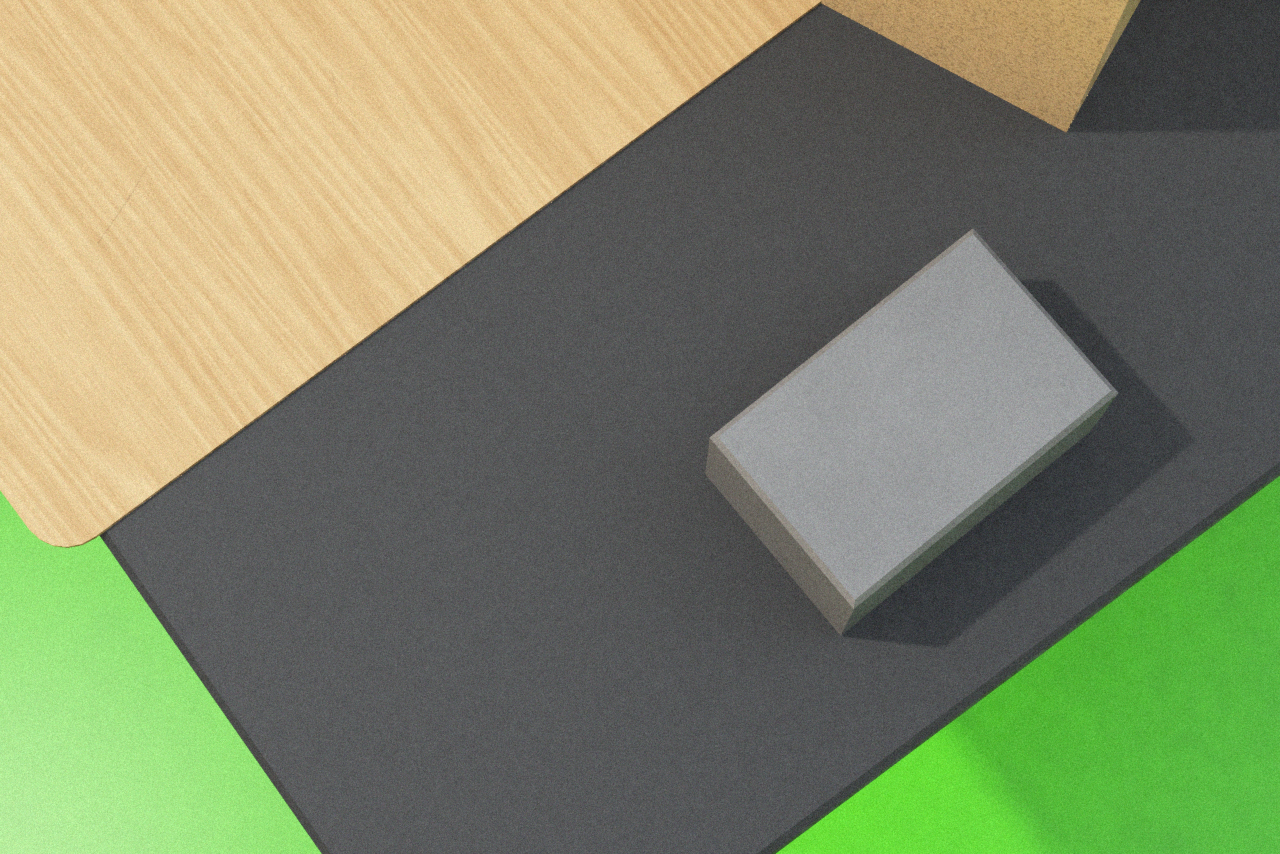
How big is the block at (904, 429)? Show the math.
True span ≈ 8.4 cm
Edges: (765, 544), (1047, 314)
Span in the image = √((1047 − 765)² + (544 − 314)²) = 364 px
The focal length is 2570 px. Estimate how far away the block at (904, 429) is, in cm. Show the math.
Depth = focal length × true span / span in the image = 2570 × 8.4 / 364 = 59.3 cm
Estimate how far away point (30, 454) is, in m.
0.617
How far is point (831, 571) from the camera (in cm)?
57.0
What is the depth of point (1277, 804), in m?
1.357
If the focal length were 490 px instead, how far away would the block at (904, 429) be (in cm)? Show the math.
Depth = focal length × true span / span in the image = 490 × 8.4 / 364 = 11.3 cm
